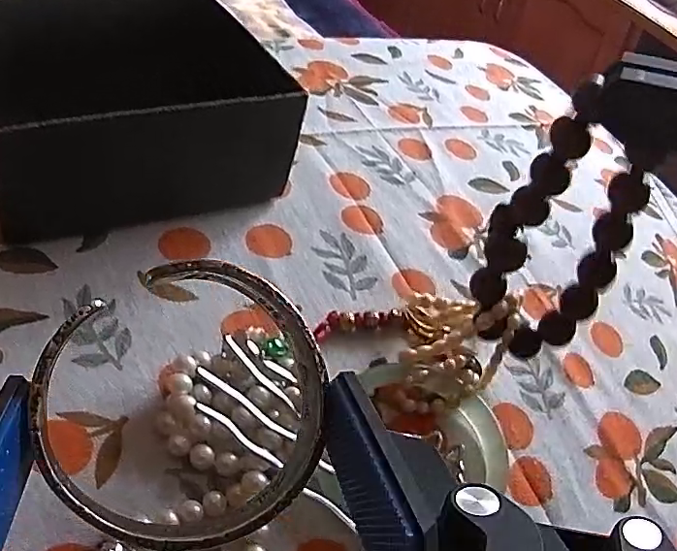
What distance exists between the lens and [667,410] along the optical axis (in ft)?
0.837

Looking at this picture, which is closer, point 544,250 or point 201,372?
point 201,372

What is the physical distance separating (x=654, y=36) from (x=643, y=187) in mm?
1287

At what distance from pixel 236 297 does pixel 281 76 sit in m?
0.096

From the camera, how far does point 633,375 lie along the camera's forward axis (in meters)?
0.264

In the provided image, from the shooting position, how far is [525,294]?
27.9 centimetres

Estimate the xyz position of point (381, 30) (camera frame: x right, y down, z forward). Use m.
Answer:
(0.107, -0.495, 1.157)

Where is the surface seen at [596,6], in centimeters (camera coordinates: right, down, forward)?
(64.8, -60.1, 122.2)

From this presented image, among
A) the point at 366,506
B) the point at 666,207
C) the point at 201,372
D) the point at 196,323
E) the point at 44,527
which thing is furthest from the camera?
the point at 666,207

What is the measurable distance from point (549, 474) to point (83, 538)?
16.7 cm

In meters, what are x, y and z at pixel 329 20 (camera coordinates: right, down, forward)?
(0.000, -0.518, 1.152)

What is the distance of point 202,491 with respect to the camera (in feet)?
0.563

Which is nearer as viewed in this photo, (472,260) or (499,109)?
(472,260)

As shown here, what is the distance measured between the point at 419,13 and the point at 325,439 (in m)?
1.777

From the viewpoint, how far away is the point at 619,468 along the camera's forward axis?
225mm

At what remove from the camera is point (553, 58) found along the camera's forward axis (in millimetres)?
1369

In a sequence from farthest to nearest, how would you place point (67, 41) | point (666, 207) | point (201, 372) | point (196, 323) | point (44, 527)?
point (666, 207), point (67, 41), point (196, 323), point (201, 372), point (44, 527)

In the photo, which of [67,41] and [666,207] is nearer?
[67,41]

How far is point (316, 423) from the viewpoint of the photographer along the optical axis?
12.1cm

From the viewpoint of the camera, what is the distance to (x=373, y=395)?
0.216 metres

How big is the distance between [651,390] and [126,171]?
0.850 ft

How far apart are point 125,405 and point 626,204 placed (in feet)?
0.543

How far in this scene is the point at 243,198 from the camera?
258 mm
